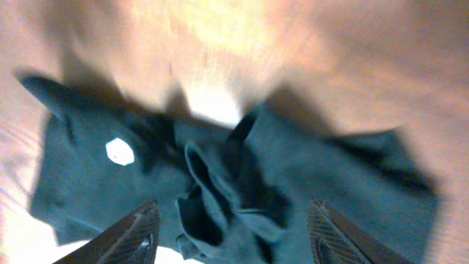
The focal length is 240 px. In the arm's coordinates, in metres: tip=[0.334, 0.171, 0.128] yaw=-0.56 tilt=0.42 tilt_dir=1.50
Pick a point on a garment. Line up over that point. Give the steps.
Garment: at (233, 180)
Spot straight below the gripper: (261, 162)
Error right in the picture ~ -0.019 m
Error up in the picture ~ -0.011 m
Picture right, in the arm's axes = (cos(yaw), sin(yaw)) = (cos(-0.56), sin(-0.56)) = (0.847, -0.531)
Picture up, in the arm's axes = (-sin(yaw), cos(yaw)) = (0.531, 0.847)
Move = error right * picture right + error up * picture up = -0.019 * (0.847, -0.531) + (-0.011) * (0.531, 0.847) = (-0.022, 0.001) m
Target = tip + move = (0.334, 0.171) + (-0.022, 0.001) = (0.312, 0.172) m
Length of the move = sqrt((-0.022)**2 + 0.001**2) = 0.022 m
Already lined up (within 0.02 m)? 0.022 >= 0.02, so no
